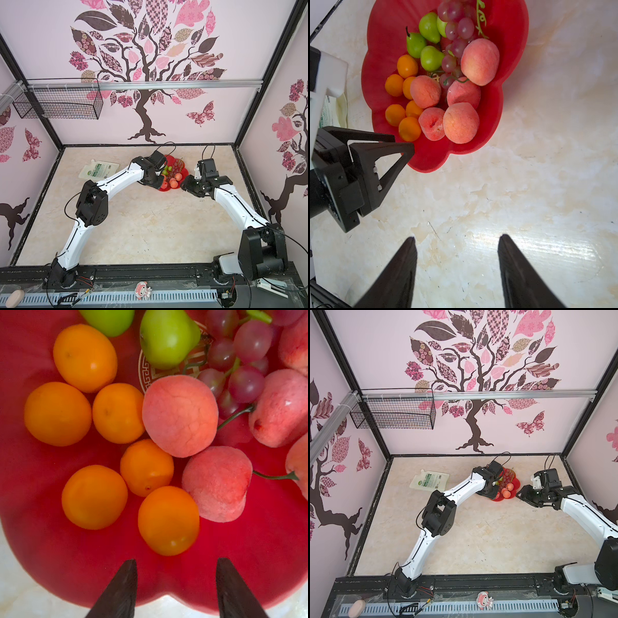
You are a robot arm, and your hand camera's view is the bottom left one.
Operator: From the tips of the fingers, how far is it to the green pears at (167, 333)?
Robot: 11.3 cm
